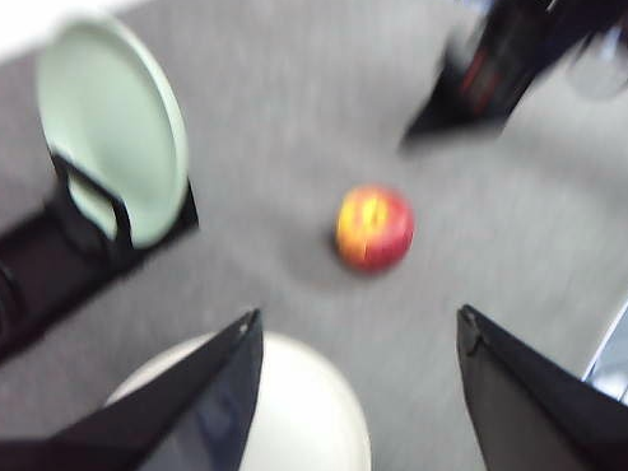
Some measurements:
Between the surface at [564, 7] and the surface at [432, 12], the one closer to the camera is the surface at [564, 7].
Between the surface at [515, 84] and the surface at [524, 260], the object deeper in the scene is the surface at [524, 260].
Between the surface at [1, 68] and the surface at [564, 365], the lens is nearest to the surface at [564, 365].
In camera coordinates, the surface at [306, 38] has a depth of 32.2 inches.
